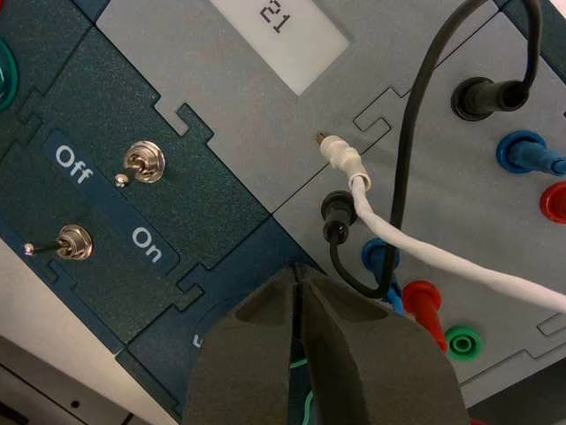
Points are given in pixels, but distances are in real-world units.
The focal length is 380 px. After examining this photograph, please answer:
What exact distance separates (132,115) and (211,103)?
0.110 feet

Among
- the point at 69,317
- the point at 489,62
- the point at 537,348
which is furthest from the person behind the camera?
the point at 69,317

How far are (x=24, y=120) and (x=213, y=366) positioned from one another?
146 millimetres

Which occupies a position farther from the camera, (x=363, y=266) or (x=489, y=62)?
(x=363, y=266)

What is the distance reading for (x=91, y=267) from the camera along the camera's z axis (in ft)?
0.554

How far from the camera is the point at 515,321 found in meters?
0.139

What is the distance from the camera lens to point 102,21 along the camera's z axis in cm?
13.9

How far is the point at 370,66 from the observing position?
0.417ft

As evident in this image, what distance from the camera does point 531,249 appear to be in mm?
132

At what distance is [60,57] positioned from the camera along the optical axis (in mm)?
146

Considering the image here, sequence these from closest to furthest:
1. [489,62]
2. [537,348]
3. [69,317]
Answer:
[489,62] < [537,348] < [69,317]

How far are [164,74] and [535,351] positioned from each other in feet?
0.566

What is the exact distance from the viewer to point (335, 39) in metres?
0.127

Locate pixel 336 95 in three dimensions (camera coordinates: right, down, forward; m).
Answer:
(0.019, -0.041, 0.131)

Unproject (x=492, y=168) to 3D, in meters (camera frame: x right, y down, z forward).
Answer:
(0.070, -0.015, 0.127)

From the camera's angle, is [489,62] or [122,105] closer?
[489,62]

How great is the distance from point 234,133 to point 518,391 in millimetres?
158

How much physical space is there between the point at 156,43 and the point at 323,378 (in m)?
0.128

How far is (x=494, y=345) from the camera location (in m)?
0.143

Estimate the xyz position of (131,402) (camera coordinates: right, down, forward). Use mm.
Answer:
(-126, 157, 307)

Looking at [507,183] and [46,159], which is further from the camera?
[46,159]

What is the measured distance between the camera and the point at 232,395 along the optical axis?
6.9 centimetres

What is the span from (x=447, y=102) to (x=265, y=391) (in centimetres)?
10.6
